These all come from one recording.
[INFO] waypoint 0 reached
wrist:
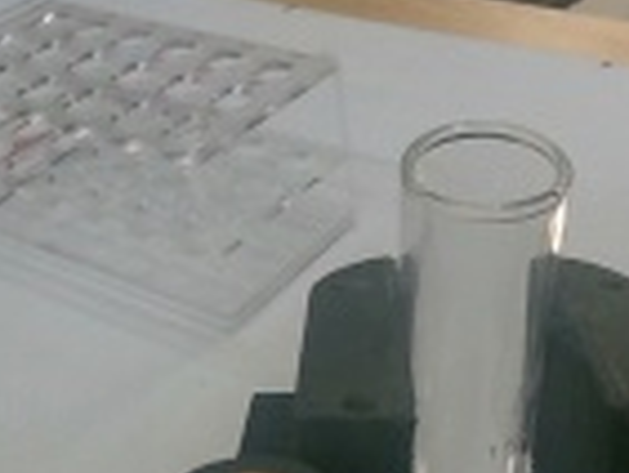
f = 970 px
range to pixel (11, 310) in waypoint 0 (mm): 382
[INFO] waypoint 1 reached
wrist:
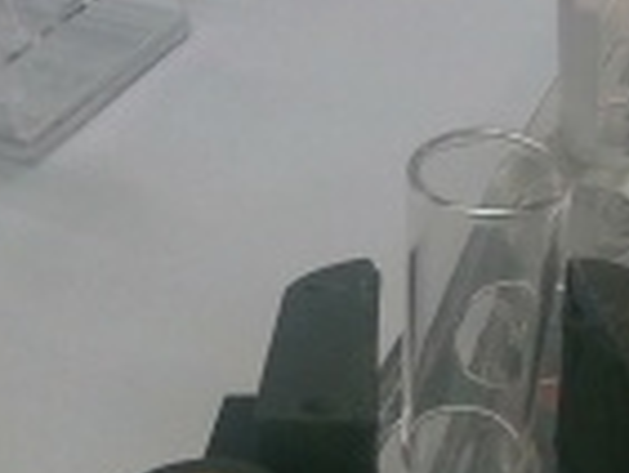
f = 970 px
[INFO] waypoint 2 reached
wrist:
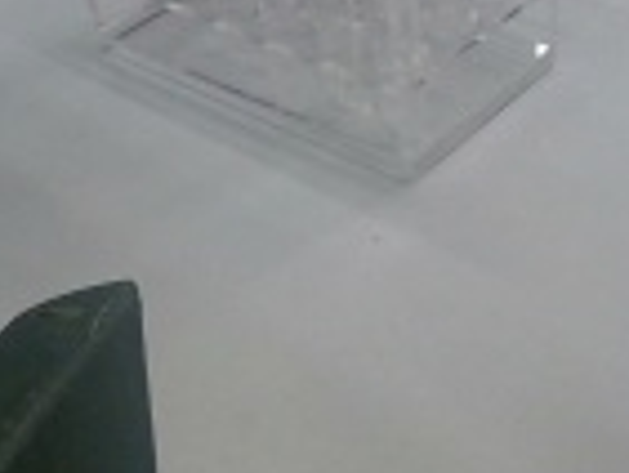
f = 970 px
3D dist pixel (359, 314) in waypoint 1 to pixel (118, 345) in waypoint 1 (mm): 155
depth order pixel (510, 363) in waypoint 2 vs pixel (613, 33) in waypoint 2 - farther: pixel (613, 33) in waypoint 2
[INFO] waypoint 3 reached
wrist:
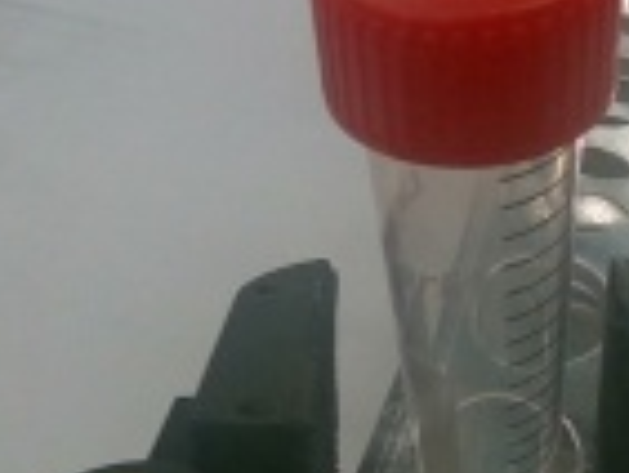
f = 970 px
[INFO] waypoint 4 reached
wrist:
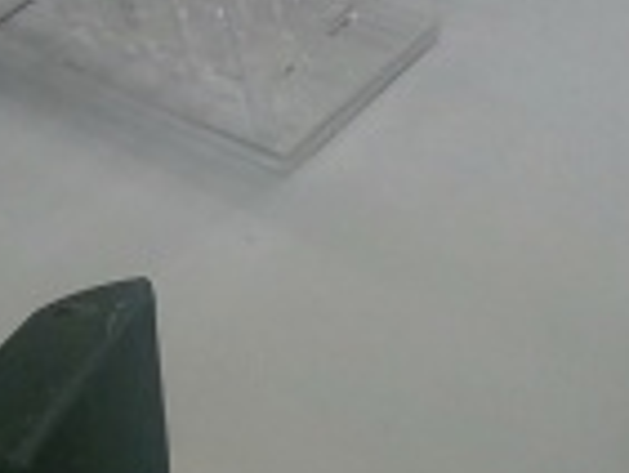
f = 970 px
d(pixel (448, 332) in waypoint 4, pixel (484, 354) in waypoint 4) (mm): 12
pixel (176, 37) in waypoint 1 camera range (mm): 340
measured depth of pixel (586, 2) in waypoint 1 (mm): 136
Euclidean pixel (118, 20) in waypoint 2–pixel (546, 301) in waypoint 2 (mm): 224
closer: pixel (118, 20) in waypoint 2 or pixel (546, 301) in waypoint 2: pixel (546, 301) in waypoint 2
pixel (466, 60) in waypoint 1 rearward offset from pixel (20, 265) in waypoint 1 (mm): 51
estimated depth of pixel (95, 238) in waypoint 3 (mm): 243
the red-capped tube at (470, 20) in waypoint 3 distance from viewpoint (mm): 60
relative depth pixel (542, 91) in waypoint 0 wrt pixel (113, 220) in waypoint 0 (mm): 105
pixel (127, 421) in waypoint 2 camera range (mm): 92
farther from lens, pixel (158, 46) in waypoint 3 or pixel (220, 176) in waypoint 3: pixel (158, 46) in waypoint 3
